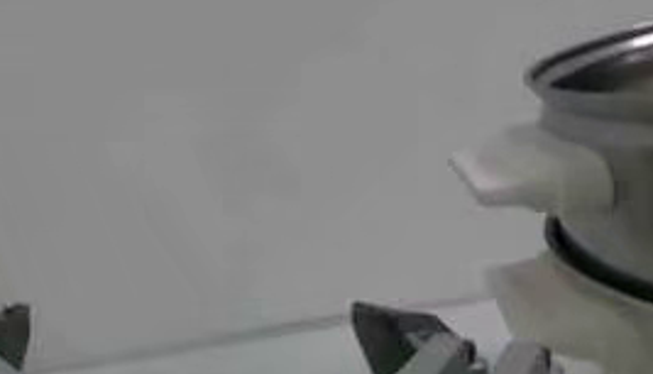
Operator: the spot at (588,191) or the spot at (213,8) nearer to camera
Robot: spot at (588,191)
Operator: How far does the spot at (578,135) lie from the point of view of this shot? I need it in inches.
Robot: 12.5
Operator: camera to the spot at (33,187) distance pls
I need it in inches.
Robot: 26.7
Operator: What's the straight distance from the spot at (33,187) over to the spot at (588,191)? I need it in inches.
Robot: 20.1
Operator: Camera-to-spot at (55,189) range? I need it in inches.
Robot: 26.8
